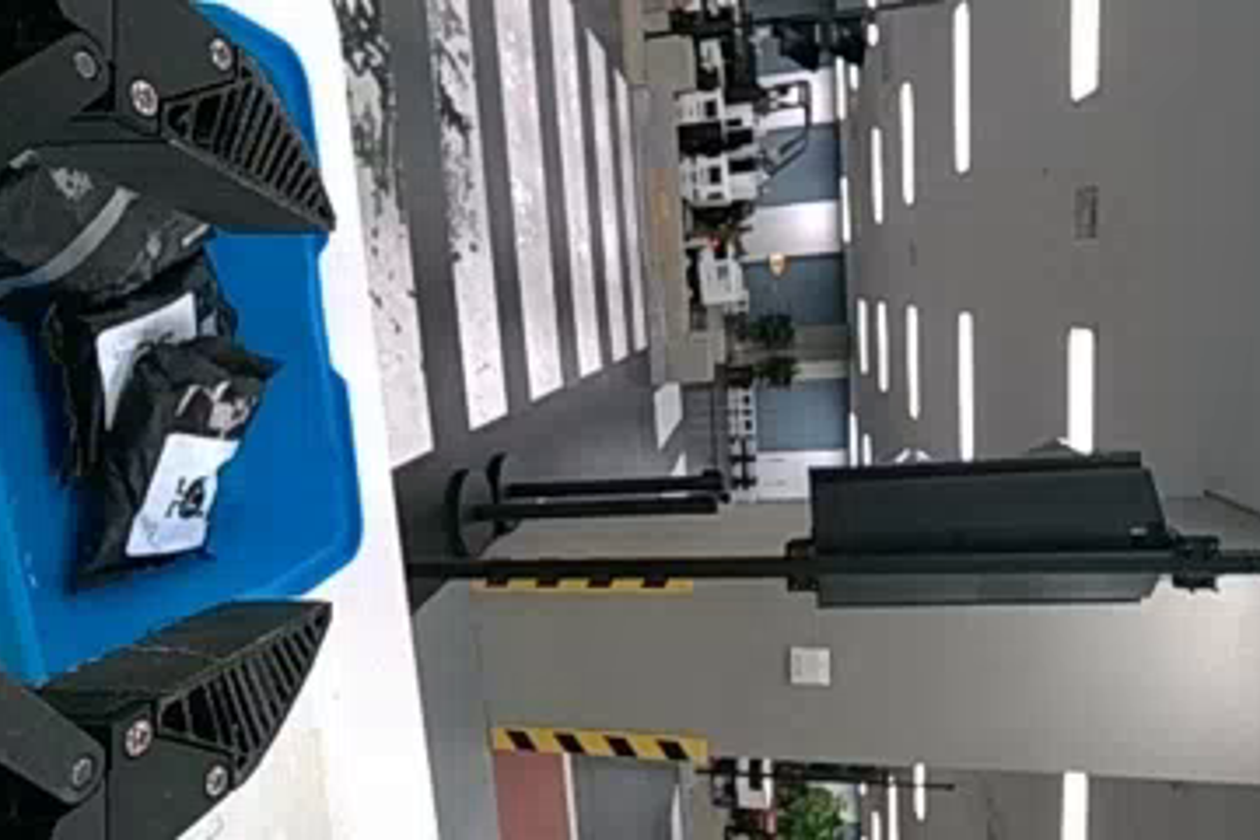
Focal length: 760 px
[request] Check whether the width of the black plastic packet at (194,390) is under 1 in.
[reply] nope
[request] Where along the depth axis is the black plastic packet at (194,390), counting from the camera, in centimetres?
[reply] about 37.2 cm
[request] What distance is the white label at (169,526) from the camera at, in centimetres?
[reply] about 38.8 cm
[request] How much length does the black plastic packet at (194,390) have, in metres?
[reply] about 0.127 m
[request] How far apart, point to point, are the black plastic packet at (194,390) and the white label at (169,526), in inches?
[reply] about 2.9 in
